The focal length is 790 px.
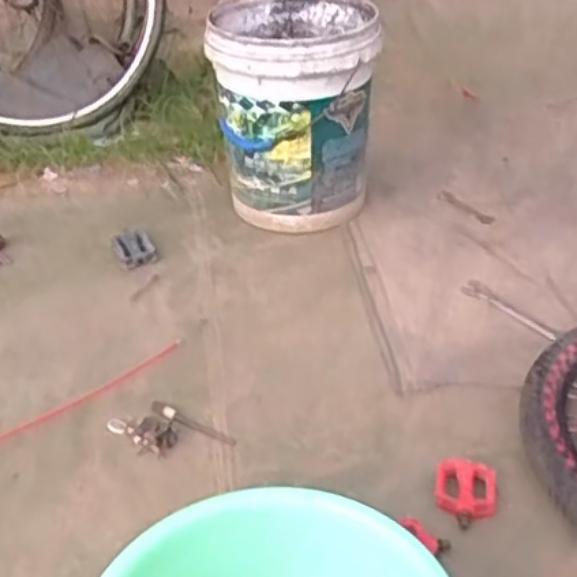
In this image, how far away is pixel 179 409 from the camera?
3.691ft

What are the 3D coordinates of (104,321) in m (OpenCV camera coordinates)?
(-0.302, 0.054, 1.310)

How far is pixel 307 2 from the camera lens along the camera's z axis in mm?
1565

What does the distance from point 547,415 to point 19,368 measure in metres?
0.765

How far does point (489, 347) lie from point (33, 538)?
0.711 metres

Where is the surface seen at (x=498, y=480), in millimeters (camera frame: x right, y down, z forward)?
(270, 247, 1007)

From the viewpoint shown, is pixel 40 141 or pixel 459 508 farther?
pixel 40 141

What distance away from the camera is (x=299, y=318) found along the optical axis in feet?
4.232

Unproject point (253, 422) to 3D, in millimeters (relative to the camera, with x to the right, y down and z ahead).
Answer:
(-49, 187, 1106)

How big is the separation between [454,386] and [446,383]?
1.3cm

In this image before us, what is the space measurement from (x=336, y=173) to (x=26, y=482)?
0.783 meters

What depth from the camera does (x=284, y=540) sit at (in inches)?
32.75

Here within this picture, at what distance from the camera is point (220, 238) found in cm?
148.9

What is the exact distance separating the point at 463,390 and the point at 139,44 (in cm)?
131.5

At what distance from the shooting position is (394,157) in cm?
192.9

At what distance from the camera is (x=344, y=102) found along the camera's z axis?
1405 mm

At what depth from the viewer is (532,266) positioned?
1.417 metres

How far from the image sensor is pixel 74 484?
1018 millimetres

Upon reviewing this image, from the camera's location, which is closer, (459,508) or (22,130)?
(459,508)

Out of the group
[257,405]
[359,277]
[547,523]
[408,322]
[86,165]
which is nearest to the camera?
[547,523]

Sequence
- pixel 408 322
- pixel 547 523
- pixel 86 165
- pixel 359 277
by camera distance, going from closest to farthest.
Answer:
pixel 547 523, pixel 408 322, pixel 359 277, pixel 86 165

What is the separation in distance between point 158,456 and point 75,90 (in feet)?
3.791

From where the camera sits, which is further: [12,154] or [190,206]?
[12,154]
